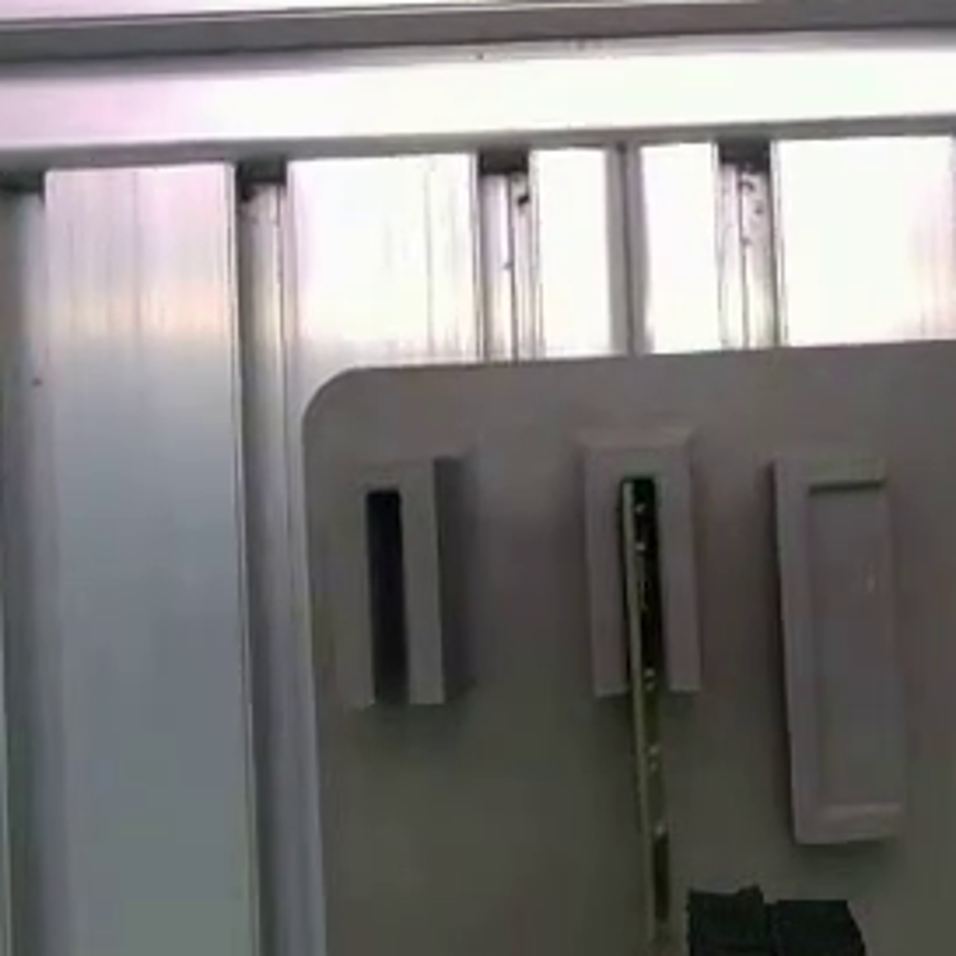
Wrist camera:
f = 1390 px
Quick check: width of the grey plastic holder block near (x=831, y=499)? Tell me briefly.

Roughly 1.8 cm.

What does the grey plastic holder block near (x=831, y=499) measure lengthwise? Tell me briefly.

Around 5.7 cm long.

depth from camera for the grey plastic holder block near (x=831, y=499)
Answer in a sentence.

I'd say 21.2 cm.

